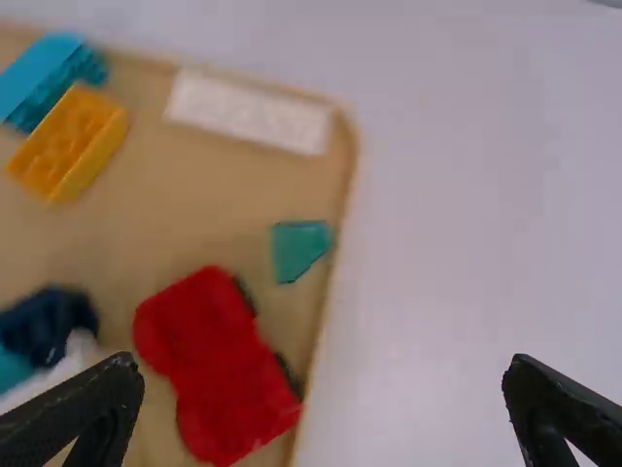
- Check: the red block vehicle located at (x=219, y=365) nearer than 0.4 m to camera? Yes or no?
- yes
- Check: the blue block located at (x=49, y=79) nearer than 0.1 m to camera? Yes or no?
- no
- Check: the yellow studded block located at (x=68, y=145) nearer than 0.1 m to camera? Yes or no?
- no
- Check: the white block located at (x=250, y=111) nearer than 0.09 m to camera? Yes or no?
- no
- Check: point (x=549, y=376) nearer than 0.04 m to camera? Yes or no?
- no
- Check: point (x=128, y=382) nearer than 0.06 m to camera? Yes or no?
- no
